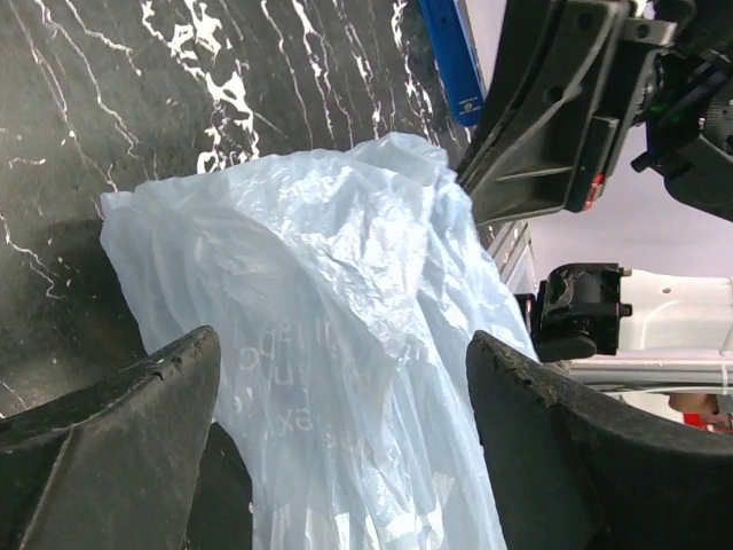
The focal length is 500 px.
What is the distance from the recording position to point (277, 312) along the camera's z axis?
0.522 feet

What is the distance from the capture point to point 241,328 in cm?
16.2

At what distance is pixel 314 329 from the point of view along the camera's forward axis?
0.524 ft

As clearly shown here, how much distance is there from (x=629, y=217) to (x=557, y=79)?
0.553 meters

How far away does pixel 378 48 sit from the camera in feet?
1.392

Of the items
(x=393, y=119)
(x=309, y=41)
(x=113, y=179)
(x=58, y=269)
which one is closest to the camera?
(x=58, y=269)

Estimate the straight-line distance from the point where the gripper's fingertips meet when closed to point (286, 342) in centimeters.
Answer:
2.3

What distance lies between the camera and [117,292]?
0.661ft

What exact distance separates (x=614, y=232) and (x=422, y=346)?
0.625m

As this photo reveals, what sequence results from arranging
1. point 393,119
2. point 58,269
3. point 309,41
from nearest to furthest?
point 58,269, point 309,41, point 393,119

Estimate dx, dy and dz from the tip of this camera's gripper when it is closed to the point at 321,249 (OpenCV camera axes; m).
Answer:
(-0.007, -0.027, 0.008)

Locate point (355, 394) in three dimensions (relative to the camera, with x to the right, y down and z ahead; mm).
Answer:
(-4, 40, 166)

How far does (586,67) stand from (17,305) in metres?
0.255

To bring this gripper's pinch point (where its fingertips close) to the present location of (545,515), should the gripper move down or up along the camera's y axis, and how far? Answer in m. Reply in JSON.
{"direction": "down", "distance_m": 0.025}

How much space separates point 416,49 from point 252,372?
16.68 inches

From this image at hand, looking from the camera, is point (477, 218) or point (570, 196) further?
point (570, 196)

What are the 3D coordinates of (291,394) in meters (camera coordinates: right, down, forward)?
(-0.026, 0.041, 0.169)

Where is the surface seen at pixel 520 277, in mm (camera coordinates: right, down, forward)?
(225, 4, 733)

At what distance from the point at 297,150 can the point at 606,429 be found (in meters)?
0.272

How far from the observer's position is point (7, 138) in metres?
0.171

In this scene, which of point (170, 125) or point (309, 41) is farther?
point (309, 41)

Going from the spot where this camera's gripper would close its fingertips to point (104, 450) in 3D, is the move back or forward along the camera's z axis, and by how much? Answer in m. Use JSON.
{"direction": "back", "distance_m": 0.072}

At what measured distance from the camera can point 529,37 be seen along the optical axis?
24.0 cm

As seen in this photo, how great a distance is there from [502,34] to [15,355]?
0.835ft

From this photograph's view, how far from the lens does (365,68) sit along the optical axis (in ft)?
1.320

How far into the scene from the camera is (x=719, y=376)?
726mm

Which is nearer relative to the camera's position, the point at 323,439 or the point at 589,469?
the point at 589,469
